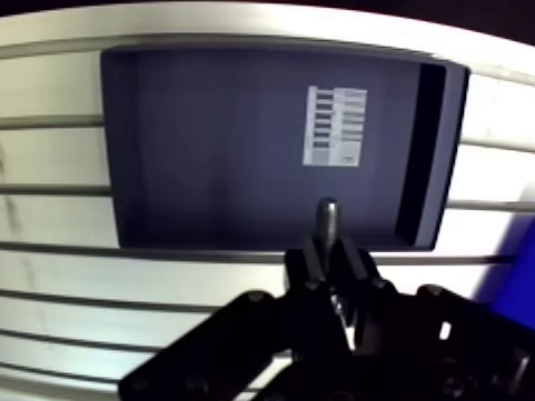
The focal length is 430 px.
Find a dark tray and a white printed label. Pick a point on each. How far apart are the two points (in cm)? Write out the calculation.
Dark tray: pixel (205, 144), depth ≈ 25.9 cm
White printed label: pixel (335, 126), depth ≈ 25.4 cm
Gap in the image plane ≈ 8.0 cm
Depth gap = 25.9 - 25.4 = 0.5 cm
Distance = √(gap in the image plane² + depth gap²) = √(8.0² + 0.5²) = 8.0 cm
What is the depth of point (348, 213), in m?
0.282
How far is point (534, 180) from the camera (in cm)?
27.8
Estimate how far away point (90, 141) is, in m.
0.264
